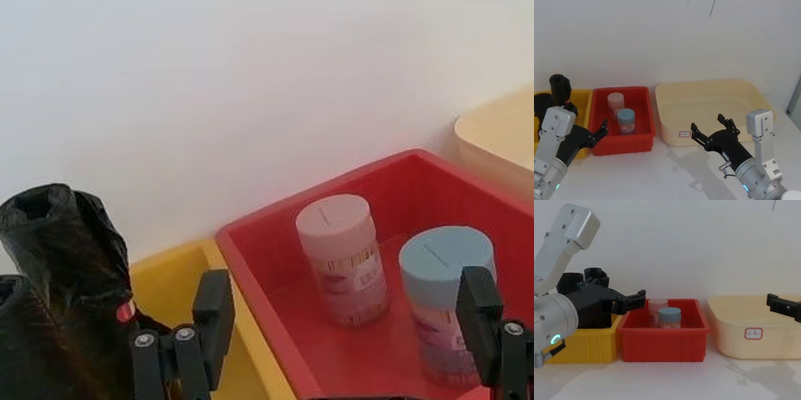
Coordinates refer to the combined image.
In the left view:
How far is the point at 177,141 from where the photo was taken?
1.232ft

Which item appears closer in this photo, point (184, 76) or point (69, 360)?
point (69, 360)

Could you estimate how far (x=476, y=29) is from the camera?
1.457 ft

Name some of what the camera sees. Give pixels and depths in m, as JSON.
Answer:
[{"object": "slimmer roll", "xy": [65, 241], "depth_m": 0.272}]

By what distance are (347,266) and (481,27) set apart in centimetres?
25.4

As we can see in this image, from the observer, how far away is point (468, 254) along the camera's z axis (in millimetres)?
269

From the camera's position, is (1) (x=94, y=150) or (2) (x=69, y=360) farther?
(1) (x=94, y=150)

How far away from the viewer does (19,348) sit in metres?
0.199

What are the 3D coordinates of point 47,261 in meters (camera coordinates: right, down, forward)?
(-0.107, 0.031, 0.272)

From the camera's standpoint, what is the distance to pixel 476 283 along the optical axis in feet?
0.516

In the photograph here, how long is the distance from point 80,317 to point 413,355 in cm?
20.7

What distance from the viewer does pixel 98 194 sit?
365 mm

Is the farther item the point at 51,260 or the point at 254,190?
the point at 254,190

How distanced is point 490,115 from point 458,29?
0.087 metres

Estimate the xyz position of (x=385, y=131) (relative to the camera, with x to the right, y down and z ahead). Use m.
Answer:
(0.100, -0.057, 0.436)

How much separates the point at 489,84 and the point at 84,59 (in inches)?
13.15

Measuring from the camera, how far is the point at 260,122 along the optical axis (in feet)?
1.293

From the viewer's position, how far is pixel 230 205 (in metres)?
0.402
